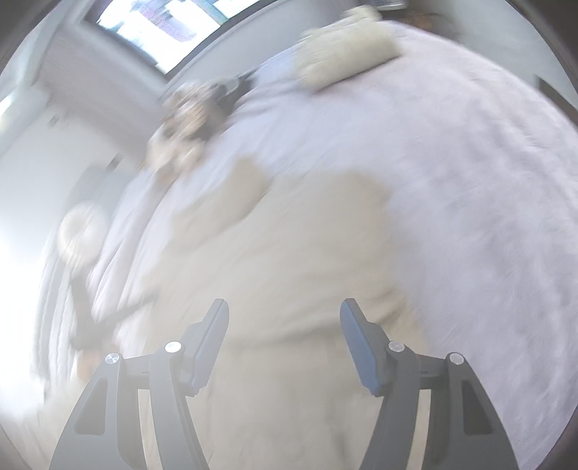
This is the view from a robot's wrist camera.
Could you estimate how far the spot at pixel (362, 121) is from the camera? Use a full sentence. In this image, the depth of the spot at pixel (362, 121) is roughly 30.7cm.
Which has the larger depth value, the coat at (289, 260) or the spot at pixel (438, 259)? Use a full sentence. For the coat at (289, 260) versus the spot at pixel (438, 259), the deeper object is the coat at (289, 260).
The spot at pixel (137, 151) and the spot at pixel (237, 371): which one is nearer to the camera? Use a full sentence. Comparing the spot at pixel (137, 151) with the spot at pixel (237, 371), the nearer to the camera is the spot at pixel (237, 371).
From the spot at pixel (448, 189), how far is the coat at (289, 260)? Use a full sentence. A straight line from the spot at pixel (448, 189) to the coat at (289, 260) would be 19.6cm long.
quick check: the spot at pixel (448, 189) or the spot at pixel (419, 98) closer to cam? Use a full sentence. Between the spot at pixel (419, 98) and the spot at pixel (448, 189), the nearer to the camera turns out to be the spot at pixel (448, 189).
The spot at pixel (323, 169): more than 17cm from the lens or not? Yep
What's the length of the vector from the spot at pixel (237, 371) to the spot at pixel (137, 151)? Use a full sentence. Measured in 3D, the distance from the spot at pixel (237, 371) to the spot at pixel (137, 151) is 232.0cm.
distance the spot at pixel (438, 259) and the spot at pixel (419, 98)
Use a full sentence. Measured in 3D, the distance from the spot at pixel (438, 259) to the spot at pixel (419, 98) is 26.9cm.
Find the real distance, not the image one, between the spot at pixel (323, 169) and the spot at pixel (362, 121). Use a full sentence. As the crow flies, the spot at pixel (323, 169) to the spot at pixel (362, 121) is 11.6cm.
